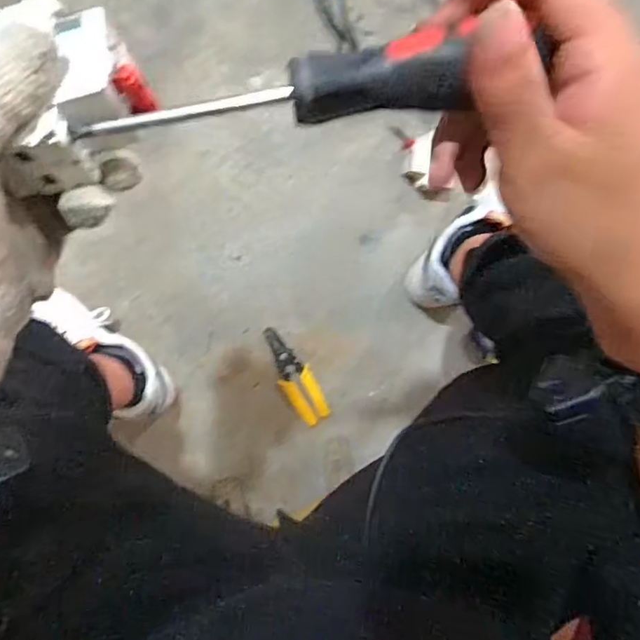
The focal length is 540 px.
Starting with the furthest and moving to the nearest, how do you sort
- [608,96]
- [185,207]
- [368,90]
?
1. [185,207]
2. [368,90]
3. [608,96]

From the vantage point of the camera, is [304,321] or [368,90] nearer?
[368,90]

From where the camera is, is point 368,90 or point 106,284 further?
point 106,284

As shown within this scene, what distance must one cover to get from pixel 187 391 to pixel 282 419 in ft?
0.497

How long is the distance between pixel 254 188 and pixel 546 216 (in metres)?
0.623

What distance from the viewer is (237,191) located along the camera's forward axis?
2.595 ft

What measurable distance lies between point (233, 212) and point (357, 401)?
0.340 m

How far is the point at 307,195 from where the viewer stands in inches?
32.14

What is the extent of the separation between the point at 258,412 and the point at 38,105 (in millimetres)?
642

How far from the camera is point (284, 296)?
81.8 centimetres

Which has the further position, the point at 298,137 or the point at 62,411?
the point at 298,137

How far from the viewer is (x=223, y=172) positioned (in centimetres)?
78.3

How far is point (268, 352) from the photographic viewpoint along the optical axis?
2.663 feet

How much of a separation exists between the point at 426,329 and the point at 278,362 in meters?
0.231

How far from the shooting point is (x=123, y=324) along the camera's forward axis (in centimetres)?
78.5

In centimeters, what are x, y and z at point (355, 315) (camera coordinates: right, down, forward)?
(5.3, -0.7, 83.4)

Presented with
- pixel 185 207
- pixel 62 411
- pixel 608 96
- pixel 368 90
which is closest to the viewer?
pixel 608 96

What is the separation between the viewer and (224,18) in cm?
78.4

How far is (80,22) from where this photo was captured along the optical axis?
0.242m

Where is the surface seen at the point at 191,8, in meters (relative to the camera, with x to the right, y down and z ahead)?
(-0.180, -0.436, 0.771)

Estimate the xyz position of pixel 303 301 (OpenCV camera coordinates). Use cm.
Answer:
(-2.5, -2.7, 82.6)

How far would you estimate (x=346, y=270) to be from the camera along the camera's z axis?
32.82 inches

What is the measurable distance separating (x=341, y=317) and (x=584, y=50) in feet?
2.094
